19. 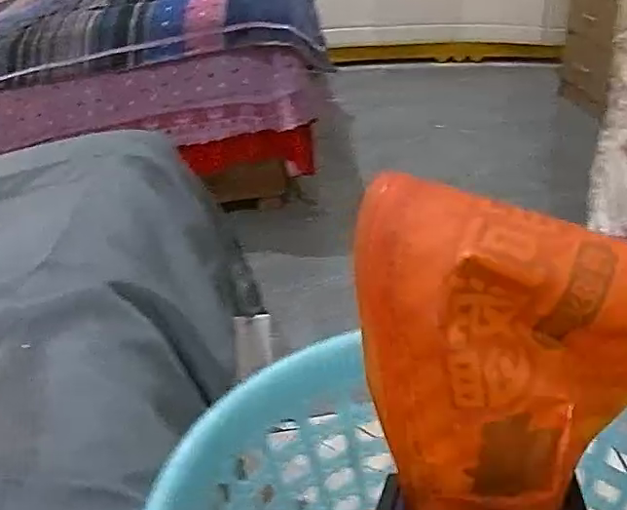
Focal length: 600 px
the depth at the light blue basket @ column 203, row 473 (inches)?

9 in

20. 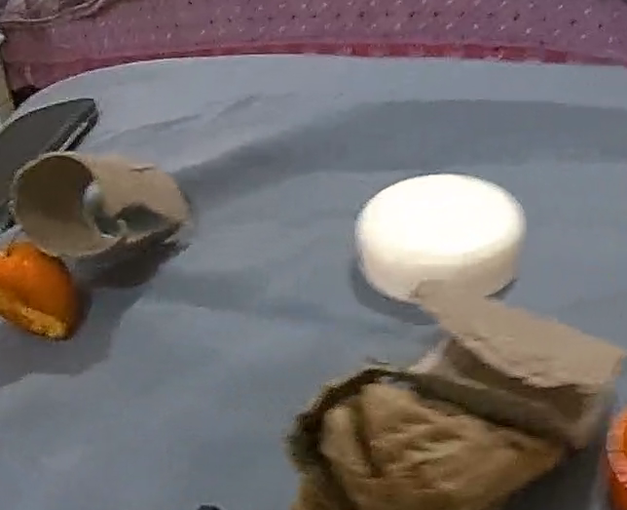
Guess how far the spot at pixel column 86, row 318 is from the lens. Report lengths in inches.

9 in

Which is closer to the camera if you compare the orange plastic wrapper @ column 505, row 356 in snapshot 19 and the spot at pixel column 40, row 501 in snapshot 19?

the orange plastic wrapper @ column 505, row 356 in snapshot 19

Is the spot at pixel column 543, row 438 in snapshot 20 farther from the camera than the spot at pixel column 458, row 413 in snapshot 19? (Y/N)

Y

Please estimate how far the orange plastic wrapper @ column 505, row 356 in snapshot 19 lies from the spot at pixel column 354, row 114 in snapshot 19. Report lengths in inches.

80 in

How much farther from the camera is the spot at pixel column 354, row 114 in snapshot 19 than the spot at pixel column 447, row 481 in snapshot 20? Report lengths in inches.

77 in

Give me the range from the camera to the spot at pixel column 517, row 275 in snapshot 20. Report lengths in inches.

8 in

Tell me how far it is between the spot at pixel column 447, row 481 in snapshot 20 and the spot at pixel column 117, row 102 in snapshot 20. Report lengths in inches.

15 in

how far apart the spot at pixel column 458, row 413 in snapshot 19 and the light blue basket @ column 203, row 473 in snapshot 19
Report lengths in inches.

7 in

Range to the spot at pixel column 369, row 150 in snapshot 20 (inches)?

11 in

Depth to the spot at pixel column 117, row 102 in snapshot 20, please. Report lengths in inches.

16 in

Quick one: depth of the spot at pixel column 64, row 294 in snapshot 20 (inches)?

8 in

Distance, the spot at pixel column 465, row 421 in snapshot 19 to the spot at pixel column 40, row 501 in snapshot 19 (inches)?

8 in

